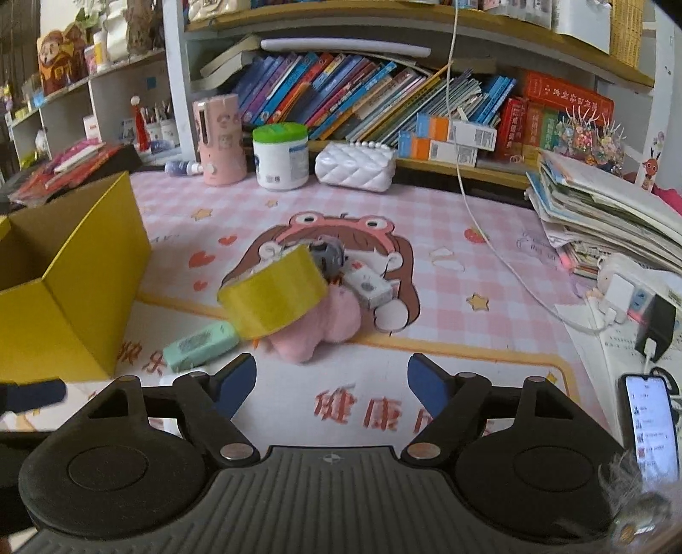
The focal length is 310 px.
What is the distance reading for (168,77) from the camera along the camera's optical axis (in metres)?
0.777

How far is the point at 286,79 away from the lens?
547 mm

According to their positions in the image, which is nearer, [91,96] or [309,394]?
[309,394]

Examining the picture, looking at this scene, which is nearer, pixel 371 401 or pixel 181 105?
pixel 371 401

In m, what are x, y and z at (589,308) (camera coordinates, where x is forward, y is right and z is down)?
(0.285, 0.311, 0.031)

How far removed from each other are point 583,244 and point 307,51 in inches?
22.58

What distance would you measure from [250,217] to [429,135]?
336 mm

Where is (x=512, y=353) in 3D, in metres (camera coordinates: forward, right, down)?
(0.254, 0.168, 0.064)

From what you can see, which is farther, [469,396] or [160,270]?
[160,270]

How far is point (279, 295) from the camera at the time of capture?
0.222 meters

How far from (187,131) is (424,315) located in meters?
0.596

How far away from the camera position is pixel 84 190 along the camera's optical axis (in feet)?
1.000

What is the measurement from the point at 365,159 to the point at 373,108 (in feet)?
0.540

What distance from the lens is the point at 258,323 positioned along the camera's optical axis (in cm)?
22.7

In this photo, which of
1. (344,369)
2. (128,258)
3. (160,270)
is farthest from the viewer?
(160,270)

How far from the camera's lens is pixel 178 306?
30.7 cm

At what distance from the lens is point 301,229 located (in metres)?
0.415

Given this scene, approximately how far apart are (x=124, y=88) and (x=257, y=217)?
81.4 centimetres

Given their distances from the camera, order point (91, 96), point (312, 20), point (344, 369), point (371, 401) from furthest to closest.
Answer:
point (91, 96) → point (312, 20) → point (344, 369) → point (371, 401)

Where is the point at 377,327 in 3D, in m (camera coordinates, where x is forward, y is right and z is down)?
(0.284, 0.044, 0.040)

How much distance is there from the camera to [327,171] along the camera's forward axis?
49.3cm

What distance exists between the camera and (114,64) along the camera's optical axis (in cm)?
58.3

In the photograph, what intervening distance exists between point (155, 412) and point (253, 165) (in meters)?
0.586
